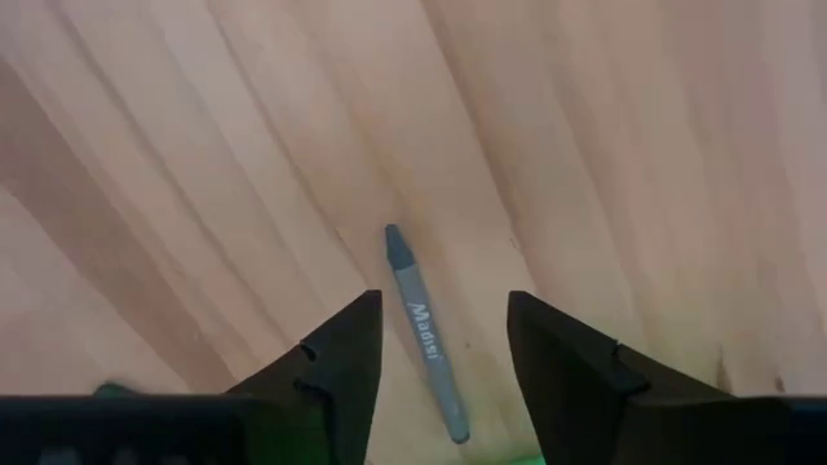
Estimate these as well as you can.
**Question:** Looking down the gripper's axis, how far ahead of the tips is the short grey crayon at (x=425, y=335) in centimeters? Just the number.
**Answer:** 2.9

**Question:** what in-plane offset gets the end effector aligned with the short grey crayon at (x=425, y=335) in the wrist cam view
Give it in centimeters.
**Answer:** left: 0.5, then down: 2.8

